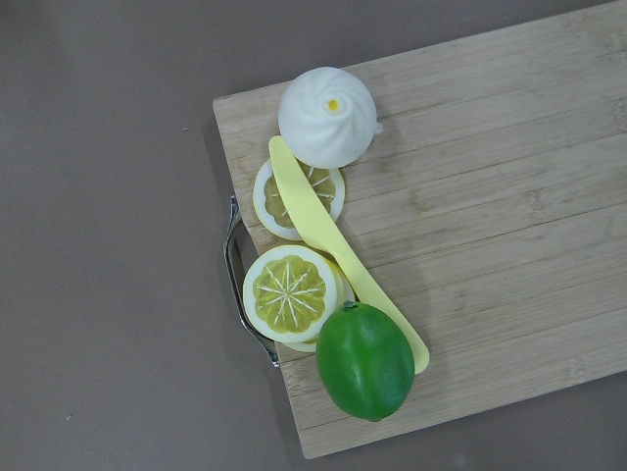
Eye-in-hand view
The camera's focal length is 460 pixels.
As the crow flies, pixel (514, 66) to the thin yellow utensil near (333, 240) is 17 centimeters.
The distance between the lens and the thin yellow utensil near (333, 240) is 28 centimeters.
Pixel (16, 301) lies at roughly 30 centimeters from the camera.
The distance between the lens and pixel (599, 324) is 30 centimeters.
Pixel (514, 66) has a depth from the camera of 30 centimeters.
